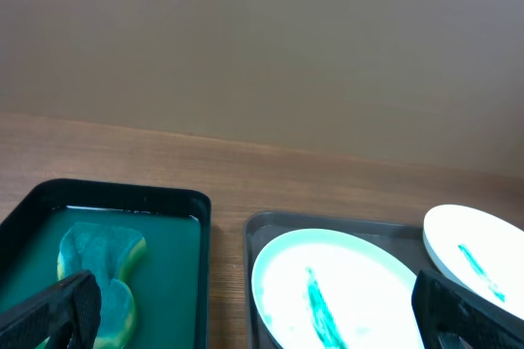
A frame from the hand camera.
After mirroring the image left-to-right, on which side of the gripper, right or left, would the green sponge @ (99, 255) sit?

Right

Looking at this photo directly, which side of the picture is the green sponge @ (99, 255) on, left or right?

Left

